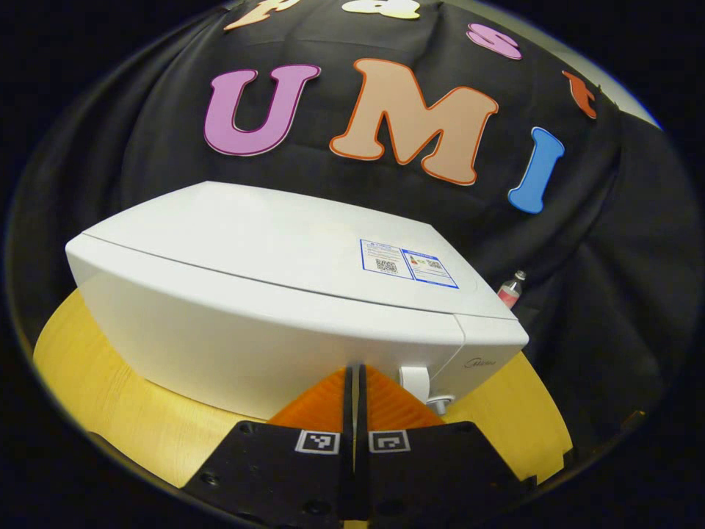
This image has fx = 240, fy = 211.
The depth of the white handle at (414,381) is thirteen centimetres.
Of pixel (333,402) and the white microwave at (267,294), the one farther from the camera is the white microwave at (267,294).
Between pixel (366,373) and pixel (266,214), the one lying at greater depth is pixel (266,214).
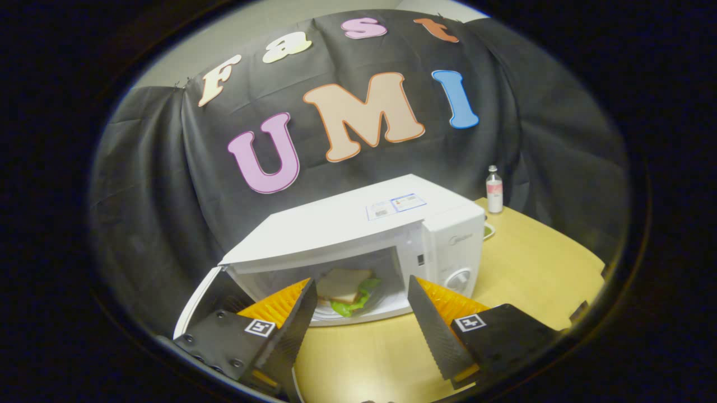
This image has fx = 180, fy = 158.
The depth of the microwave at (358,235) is twenty-two centimetres.
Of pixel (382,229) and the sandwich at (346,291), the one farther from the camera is the sandwich at (346,291).
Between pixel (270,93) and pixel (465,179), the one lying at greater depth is pixel (465,179).
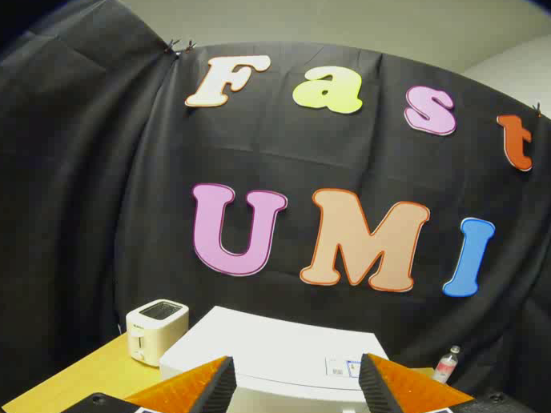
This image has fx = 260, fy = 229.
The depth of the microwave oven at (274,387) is twenty-seven centimetres.
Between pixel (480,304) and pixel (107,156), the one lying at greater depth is pixel (107,156).
